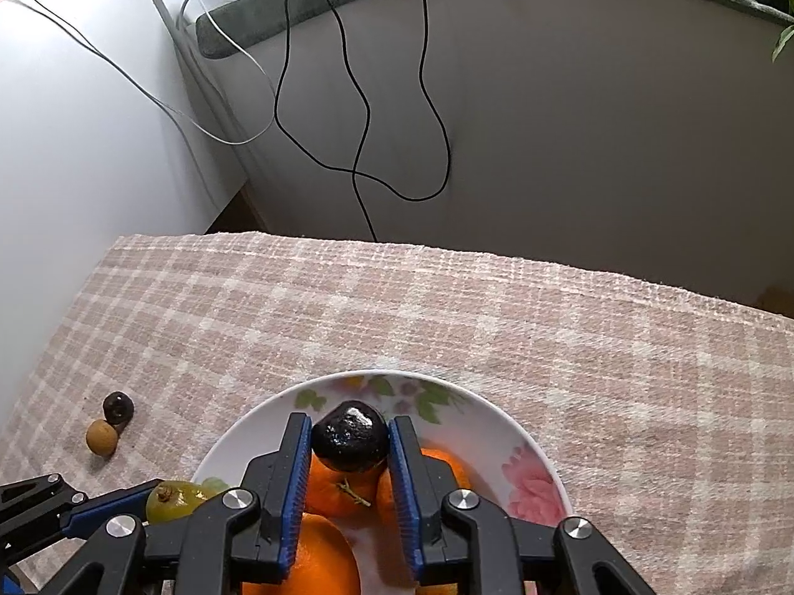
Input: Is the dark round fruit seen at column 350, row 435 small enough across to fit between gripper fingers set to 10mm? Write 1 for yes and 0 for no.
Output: 0
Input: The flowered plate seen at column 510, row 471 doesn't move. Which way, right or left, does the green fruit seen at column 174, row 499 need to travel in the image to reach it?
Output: right
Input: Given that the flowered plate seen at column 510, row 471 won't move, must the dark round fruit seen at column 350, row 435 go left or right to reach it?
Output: right
